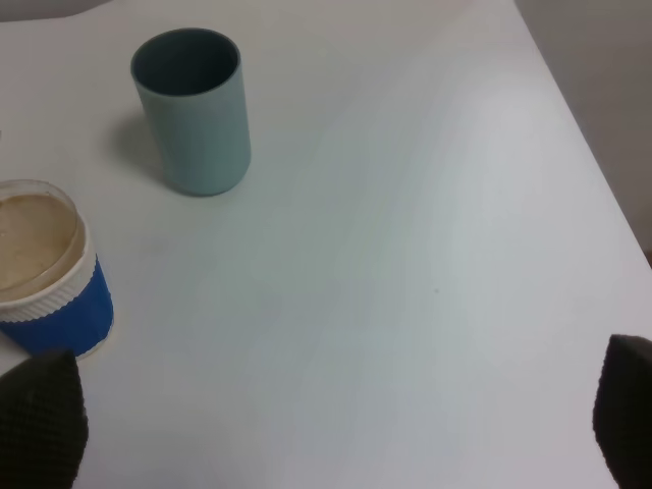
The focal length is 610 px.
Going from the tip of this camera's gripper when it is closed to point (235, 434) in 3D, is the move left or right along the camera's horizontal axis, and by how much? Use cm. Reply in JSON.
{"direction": "left", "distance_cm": 5.3}

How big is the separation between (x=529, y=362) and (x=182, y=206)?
258 mm

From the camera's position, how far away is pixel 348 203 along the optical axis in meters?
0.45

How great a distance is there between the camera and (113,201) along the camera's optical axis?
45.0 centimetres

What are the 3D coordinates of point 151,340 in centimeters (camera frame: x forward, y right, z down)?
(37.8, -10.6, 5.7)

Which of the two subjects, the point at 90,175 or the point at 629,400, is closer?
the point at 629,400

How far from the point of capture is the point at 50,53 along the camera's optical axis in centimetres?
56.0

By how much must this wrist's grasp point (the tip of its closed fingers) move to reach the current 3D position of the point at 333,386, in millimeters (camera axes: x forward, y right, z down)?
(239, 1, 50)

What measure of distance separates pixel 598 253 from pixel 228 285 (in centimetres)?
25.0

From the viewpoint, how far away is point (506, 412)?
34.9 centimetres

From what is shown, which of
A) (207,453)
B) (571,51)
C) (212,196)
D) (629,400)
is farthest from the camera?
(571,51)

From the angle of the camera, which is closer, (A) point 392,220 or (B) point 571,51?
(A) point 392,220

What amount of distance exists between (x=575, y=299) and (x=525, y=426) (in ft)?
0.32

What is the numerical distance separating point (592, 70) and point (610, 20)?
72 mm

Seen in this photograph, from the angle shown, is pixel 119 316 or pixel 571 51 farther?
pixel 571 51

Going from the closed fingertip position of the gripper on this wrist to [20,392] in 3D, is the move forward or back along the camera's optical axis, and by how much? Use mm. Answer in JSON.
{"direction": "back", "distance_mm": 23}

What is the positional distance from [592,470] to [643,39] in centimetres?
59.4

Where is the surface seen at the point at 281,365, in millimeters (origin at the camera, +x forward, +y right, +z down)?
(367, -25, 70)

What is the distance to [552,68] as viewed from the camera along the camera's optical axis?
76.3 cm

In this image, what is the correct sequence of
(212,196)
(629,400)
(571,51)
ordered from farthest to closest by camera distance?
(571,51)
(212,196)
(629,400)

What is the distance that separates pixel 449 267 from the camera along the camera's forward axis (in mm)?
412

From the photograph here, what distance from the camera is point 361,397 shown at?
0.35 metres

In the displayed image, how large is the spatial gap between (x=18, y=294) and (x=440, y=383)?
23.1 cm

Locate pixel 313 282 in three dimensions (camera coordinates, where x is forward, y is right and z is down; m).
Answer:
(0.405, -0.007, 0.023)

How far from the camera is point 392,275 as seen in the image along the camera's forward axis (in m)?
0.41

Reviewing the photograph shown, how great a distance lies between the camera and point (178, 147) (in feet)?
1.33

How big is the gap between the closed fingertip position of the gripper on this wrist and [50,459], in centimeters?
5.3
